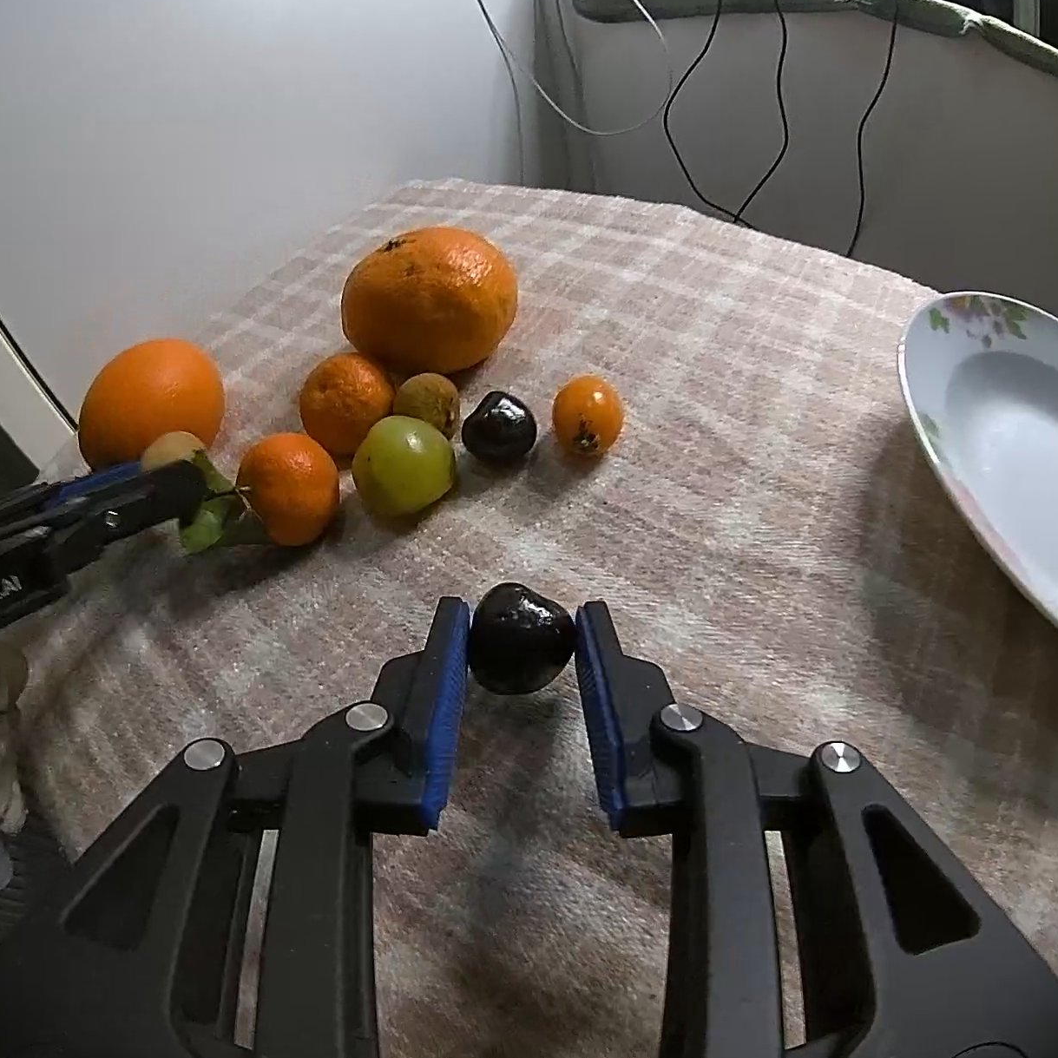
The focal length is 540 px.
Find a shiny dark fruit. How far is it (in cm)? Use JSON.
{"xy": [520, 647], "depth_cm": 11.1}
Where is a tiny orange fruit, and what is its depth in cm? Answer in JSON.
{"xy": [586, 413], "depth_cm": 16.6}
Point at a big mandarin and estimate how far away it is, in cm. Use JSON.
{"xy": [430, 296], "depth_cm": 18.3}
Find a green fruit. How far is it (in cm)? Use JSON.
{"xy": [403, 465], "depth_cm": 15.8}
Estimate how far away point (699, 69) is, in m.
0.390
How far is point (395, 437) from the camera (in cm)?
16.0
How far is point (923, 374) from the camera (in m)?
0.143
